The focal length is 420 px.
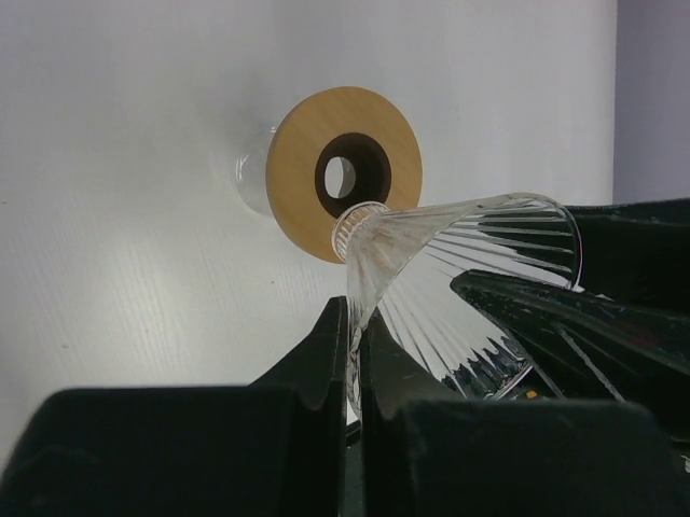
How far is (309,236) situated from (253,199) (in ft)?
0.47

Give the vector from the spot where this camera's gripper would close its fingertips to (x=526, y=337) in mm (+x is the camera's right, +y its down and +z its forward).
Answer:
(64, 10, 5)

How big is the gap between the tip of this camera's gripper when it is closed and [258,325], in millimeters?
302

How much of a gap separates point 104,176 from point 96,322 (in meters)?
0.12

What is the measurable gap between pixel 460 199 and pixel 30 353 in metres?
0.48

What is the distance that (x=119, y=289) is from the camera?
358mm

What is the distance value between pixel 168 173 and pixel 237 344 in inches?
6.94

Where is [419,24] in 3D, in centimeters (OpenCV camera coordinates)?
(7.7, -26.1, 46.3)

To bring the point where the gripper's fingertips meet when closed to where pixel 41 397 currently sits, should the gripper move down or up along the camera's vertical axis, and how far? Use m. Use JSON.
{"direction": "down", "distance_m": 0.095}

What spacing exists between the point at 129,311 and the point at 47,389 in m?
0.09

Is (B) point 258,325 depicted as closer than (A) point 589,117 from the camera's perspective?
Yes

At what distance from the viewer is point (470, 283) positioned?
0.508 feet

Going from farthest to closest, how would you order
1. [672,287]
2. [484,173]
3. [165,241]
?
1. [484,173]
2. [165,241]
3. [672,287]

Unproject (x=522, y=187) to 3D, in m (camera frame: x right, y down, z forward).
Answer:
(0.247, -0.103, 0.603)

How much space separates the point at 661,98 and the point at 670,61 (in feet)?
0.17

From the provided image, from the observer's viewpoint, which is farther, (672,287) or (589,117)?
(589,117)

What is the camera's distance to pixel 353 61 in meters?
0.43

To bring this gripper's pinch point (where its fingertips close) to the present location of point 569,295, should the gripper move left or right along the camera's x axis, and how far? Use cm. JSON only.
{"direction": "right", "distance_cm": 7.0}

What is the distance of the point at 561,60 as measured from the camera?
596 millimetres

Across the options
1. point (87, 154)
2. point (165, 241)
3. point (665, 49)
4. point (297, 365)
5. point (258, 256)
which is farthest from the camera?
point (665, 49)

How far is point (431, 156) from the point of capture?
0.51m

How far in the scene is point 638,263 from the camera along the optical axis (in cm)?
15.5

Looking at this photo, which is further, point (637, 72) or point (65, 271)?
point (637, 72)

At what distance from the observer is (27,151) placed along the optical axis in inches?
12.16

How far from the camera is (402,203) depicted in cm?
31.7

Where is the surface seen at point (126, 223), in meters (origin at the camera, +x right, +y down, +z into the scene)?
(-0.188, -0.030, 0.352)

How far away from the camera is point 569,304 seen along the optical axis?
0.437 feet
